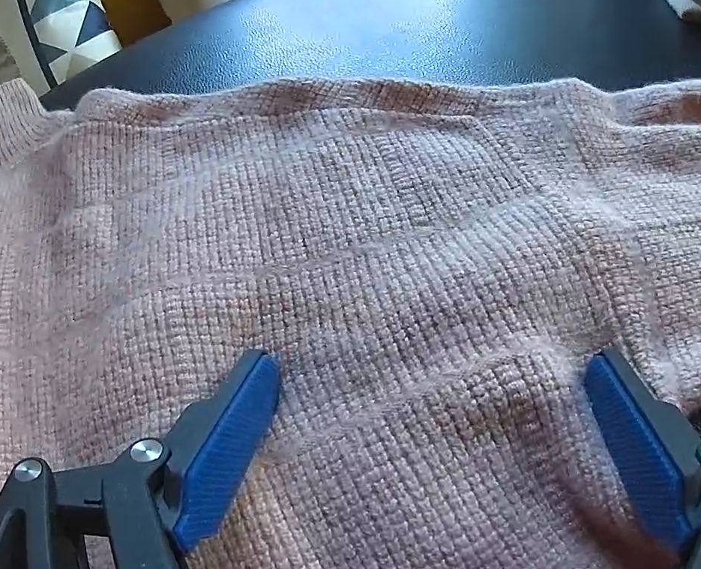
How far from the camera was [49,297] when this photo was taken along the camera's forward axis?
0.487 ft

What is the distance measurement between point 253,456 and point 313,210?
0.078 m

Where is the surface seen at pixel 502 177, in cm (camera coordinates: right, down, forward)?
(5.2, -3.6, 15.0)

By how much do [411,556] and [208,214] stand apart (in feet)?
0.398

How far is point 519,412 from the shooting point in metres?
0.104

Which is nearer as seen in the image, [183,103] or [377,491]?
[377,491]

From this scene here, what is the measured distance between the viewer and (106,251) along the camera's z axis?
154 millimetres

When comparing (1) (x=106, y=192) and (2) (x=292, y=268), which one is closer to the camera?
(2) (x=292, y=268)

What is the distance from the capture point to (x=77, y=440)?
0.382ft

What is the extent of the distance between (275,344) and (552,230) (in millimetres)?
87

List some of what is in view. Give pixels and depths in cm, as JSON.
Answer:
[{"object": "pink sweater", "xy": [361, 259], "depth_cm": 13.6}]

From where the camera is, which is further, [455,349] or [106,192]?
[106,192]

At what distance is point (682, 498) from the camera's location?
5.9 centimetres

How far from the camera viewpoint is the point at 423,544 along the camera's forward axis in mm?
94

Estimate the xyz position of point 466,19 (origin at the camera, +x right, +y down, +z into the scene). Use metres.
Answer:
(0.067, -0.161, 0.243)

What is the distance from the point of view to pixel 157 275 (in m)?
0.142

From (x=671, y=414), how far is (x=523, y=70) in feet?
0.631

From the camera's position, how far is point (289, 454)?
0.364ft
